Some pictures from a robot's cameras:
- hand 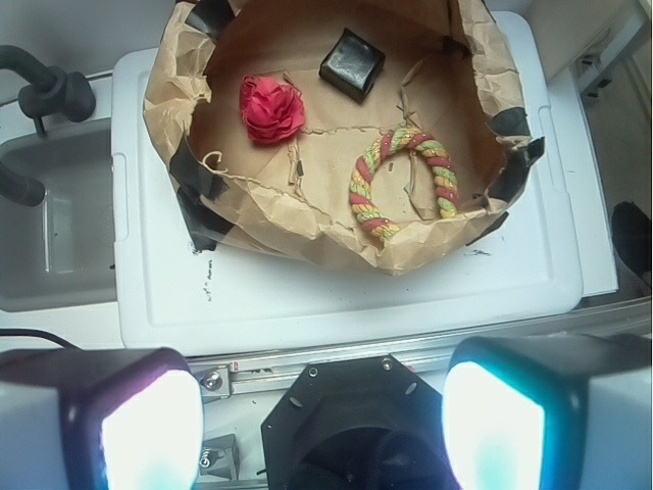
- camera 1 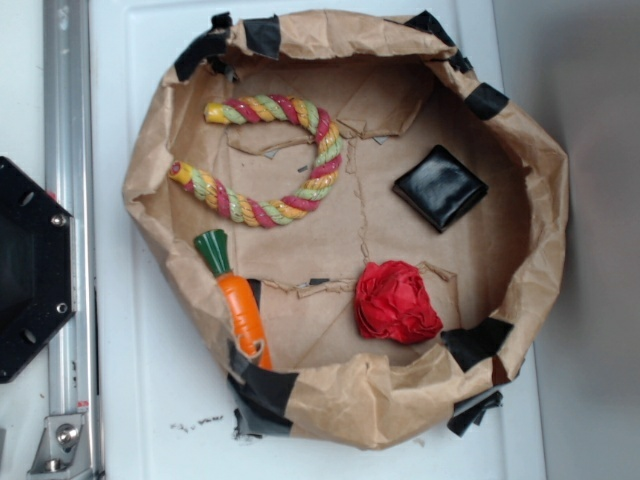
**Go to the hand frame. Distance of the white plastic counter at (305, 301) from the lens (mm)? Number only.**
293

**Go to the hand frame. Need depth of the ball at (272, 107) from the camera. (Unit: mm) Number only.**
261

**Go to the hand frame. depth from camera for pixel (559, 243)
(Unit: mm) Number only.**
291

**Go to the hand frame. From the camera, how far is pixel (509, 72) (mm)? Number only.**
195

